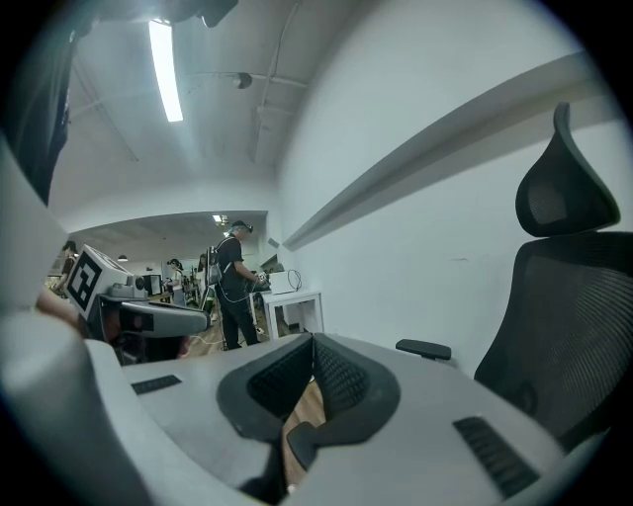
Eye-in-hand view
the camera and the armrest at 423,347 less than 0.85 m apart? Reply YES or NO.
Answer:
YES
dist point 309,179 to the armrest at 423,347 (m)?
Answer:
About 1.41 m
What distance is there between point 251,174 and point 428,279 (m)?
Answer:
About 2.86 m
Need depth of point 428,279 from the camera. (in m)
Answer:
About 0.57 m
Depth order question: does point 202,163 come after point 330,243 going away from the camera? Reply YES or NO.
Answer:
YES
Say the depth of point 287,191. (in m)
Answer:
About 1.89 m
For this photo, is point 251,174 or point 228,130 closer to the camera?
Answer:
Point 228,130
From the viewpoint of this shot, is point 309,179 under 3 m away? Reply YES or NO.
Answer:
YES
